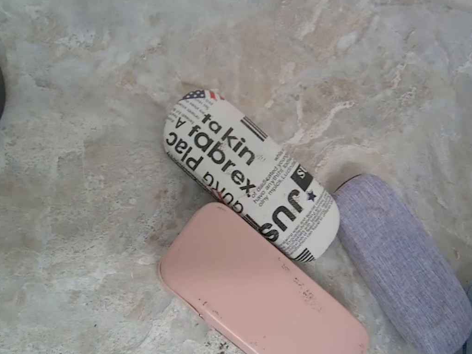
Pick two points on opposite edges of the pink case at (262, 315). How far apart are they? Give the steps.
True size ≈ 6.8 cm
Edge pixels: (237, 345), (301, 270)
Apparent size = √((301 − 237)² + (345 − 270)²) = 99 px
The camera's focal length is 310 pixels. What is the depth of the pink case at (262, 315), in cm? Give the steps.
Depth = focal length × true size / apparent size = 310 × 6.8 / 99 = 21.3 cm
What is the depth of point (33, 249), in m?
0.212
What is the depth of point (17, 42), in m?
0.238
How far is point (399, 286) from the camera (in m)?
0.254
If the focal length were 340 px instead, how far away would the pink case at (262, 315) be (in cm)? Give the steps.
Depth = focal length × true size / apparent size = 340 × 6.8 / 99 = 23.4 cm
